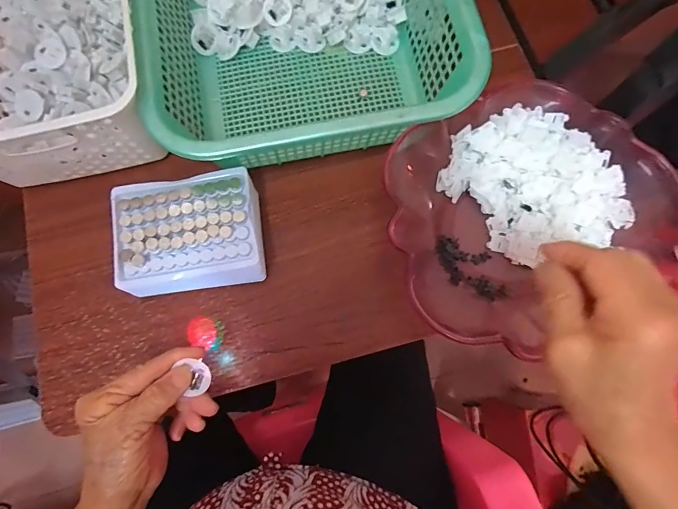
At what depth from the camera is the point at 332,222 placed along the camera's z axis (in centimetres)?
40.4

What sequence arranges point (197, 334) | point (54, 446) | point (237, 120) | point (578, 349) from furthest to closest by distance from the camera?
point (54, 446) → point (237, 120) → point (197, 334) → point (578, 349)

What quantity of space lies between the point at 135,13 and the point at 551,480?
70.0 centimetres

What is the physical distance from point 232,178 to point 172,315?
15.0cm

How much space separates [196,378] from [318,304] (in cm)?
12.9

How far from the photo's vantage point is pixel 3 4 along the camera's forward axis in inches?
16.91

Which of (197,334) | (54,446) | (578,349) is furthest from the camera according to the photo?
(54,446)

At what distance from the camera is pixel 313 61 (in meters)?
0.44

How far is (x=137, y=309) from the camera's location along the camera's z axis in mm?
375

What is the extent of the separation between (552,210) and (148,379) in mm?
381

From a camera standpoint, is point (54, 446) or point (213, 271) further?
point (54, 446)

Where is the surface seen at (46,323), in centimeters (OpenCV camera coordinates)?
(-30.1, 7.2, 37.8)

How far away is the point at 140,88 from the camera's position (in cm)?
31.5

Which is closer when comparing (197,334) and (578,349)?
(578,349)

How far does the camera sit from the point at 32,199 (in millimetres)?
402

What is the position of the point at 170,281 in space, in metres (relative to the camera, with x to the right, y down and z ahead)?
(-0.156, 0.025, 0.347)

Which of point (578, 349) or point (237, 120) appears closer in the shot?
point (578, 349)

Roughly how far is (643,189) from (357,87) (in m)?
0.30

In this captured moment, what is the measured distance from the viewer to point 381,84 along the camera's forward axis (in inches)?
17.16

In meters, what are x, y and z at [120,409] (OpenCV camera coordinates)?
(-0.159, 0.112, 0.269)

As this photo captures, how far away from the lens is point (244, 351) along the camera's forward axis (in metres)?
0.37

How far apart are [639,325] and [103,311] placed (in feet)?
1.39

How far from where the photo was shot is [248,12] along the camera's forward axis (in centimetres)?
42.7
